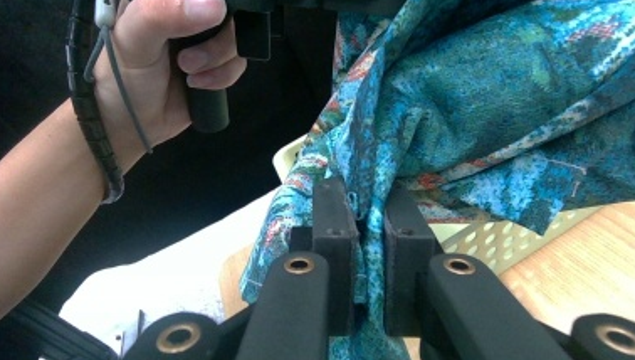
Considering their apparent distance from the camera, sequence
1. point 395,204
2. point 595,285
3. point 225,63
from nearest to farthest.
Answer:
point 395,204
point 225,63
point 595,285

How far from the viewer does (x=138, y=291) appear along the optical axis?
4.024 feet

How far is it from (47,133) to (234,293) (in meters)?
0.221

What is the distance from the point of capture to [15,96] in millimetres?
871

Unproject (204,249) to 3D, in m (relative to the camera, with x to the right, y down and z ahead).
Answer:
(-0.381, 0.235, 1.228)

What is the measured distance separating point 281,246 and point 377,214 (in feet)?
0.093

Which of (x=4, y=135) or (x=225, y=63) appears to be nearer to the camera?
(x=225, y=63)

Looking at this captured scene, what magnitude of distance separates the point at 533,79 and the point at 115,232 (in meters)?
1.257

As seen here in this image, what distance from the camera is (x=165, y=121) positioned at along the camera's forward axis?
0.237 m

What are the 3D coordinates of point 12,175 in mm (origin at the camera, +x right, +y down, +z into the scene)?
(-187, -2, 225)

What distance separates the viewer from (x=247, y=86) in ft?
3.271

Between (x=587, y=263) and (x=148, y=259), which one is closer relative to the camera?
(x=587, y=263)

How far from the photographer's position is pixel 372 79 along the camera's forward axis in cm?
9.5

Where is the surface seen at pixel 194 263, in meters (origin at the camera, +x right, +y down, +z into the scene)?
(-0.419, 0.283, 1.239)

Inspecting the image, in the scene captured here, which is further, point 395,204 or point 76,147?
point 76,147

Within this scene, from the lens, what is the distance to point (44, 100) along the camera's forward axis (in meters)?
0.888

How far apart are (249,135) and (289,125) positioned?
0.124 metres

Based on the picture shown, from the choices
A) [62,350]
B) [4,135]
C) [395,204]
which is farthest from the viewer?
[62,350]

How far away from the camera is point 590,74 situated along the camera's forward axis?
0.088 meters

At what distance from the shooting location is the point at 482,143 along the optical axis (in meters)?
0.099

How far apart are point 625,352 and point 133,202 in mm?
1187

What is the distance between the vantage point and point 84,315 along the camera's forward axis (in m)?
1.202

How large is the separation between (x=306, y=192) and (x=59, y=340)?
1307 millimetres
